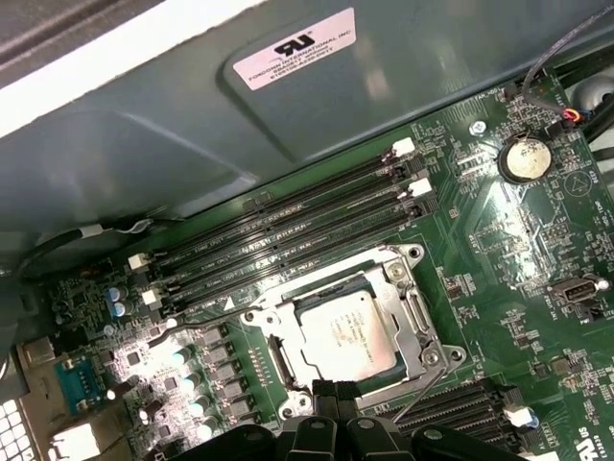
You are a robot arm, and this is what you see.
camera-nearest of the surface at x=114, y=332 and the shiny steel cpu cover seen at x=408, y=301:
The shiny steel cpu cover seen at x=408, y=301
depth to the surface at x=339, y=176:
19.6 cm
distance from camera to the surface at x=421, y=430:
10.1 cm
distance camera to the surface at x=508, y=404:
17.4 cm
the surface at x=262, y=204 z distance from camera:
20.5 cm
